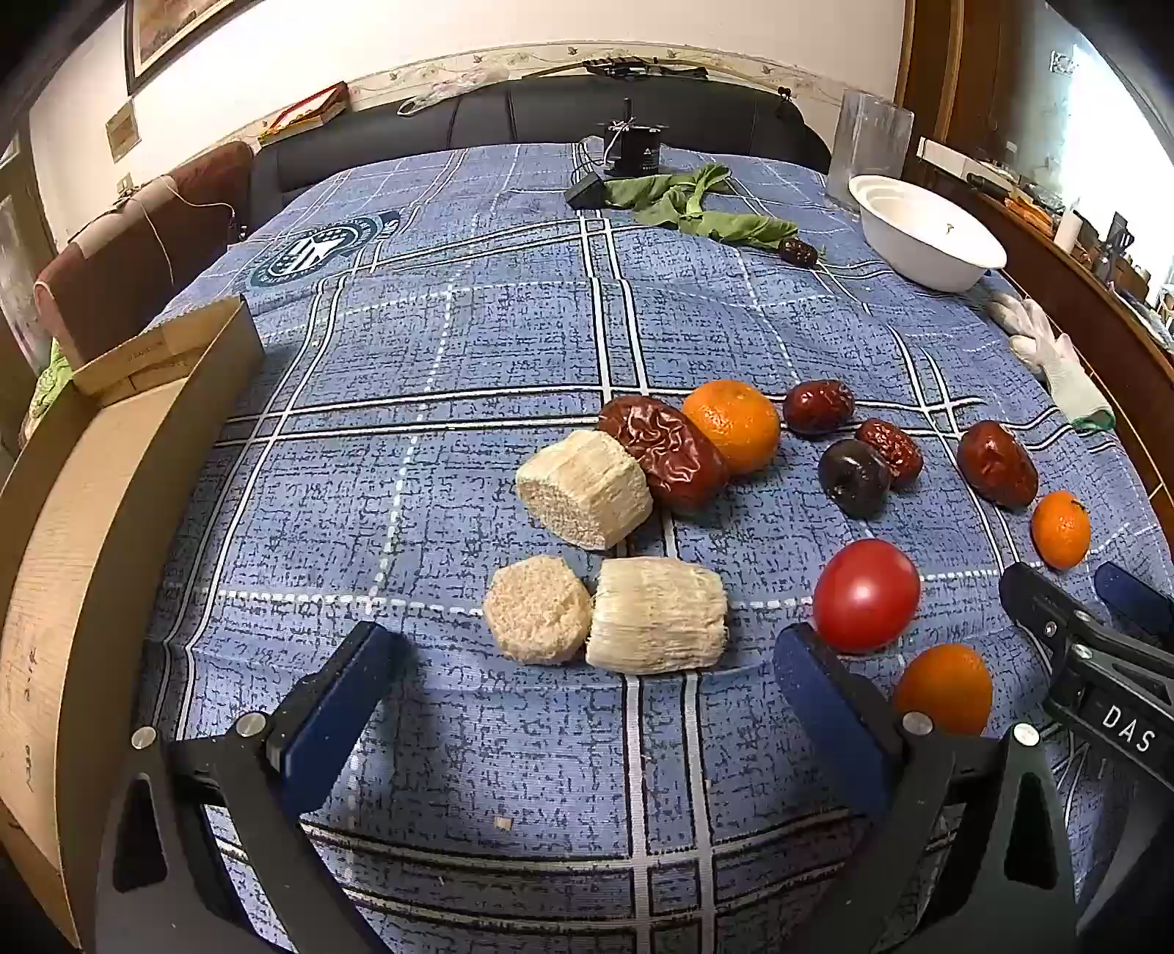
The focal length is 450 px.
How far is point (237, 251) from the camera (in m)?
0.312
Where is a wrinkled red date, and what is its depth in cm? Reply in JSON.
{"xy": [682, 465], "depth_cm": 11.9}
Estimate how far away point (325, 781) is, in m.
0.063
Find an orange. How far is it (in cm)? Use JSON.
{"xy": [735, 415], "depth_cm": 13.0}
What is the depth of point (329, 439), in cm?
15.5
